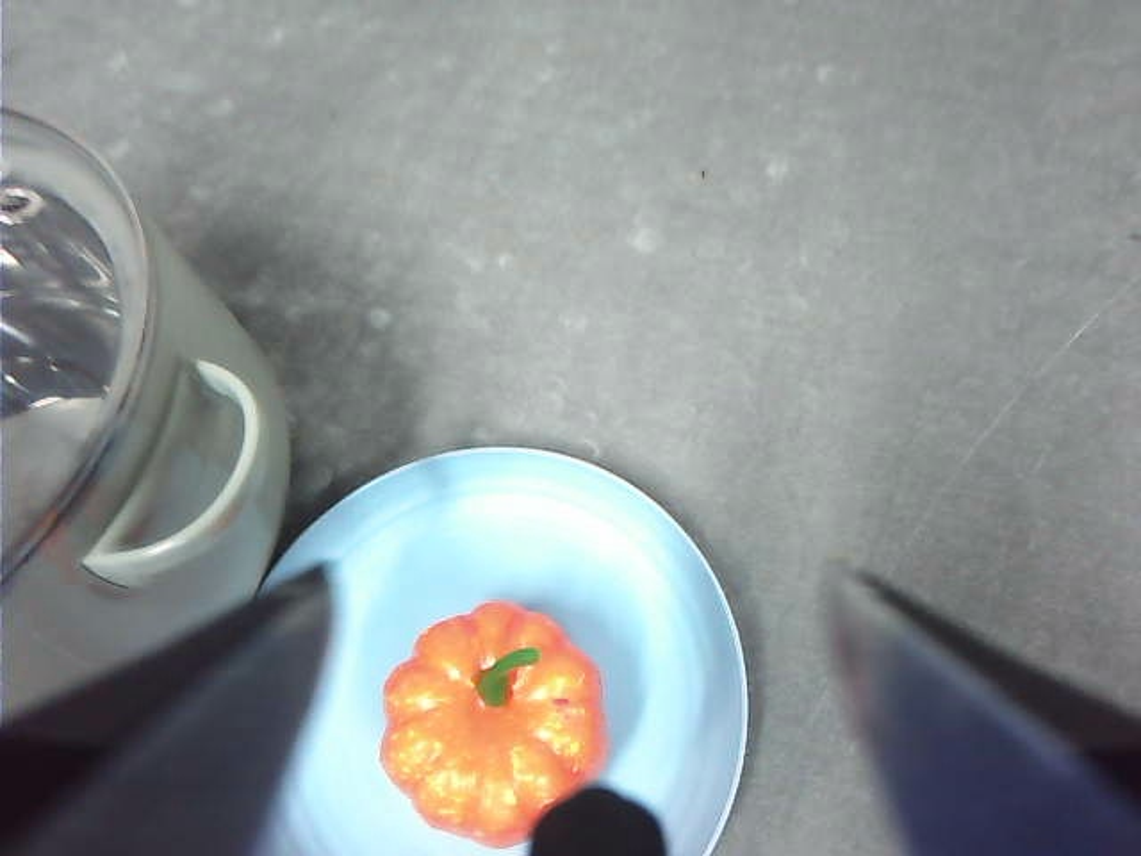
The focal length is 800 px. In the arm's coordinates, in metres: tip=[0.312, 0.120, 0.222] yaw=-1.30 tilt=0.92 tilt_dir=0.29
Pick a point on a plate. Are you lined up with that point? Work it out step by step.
Plate: at (457, 530)
Going straight down, the gripper lands at: (589, 751)
Gap right in the image ≈ -0.060 m
Gap up in the image ≈ 0.098 m
Image right, in the arm's axes = (cos(yaw), sin(yaw)) = (cos(-1.30), sin(-1.30)) = (0.267, -0.964)
Image up, in the arm's axes = (-sin(yaw), cos(yaw)) = (0.964, 0.267)
Move = gap right · image right + gap up · image up = -0.060 · (0.267, -0.964) + 0.098 · (0.964, 0.267) = (0.078, 0.084) m
Goal = tip + move = (0.312, 0.120) + (0.078, 0.084) = (0.390, 0.204) m
Distance to move = √(0.078² + 0.084²) = 0.115 m
Lined up (within 0.02 m)? 0.115 ≥ 0.02, so no
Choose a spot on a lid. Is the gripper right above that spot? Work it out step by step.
Lid: at (73, 259)
Going straight down, the gripper lands at: (589, 751)
Gap right in the image ≈ -0.201 m
Gap up in the image ≈ 0.169 m
Image right, in the arm's axes = (cos(yaw), sin(yaw)) = (cos(-1.30), sin(-1.30)) = (0.267, -0.964)
Image up, in the arm's axes = (-sin(yaw), cos(yaw)) = (0.964, 0.267)
Move = gap right · image right + gap up · image up = -0.201 · (0.267, -0.964) + 0.169 · (0.964, 0.267) = (0.109, 0.239) m
Goal = tip + move = (0.312, 0.120) + (0.109, 0.239) = (0.421, 0.359) m
Distance to move = √(0.109² + 0.239²) = 0.263 m
Lined up (within 0.02 m)? 0.263 ≥ 0.02, so no
